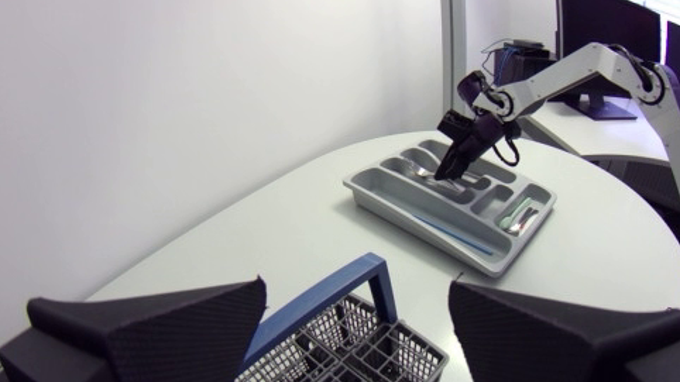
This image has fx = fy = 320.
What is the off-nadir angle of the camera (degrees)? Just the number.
59

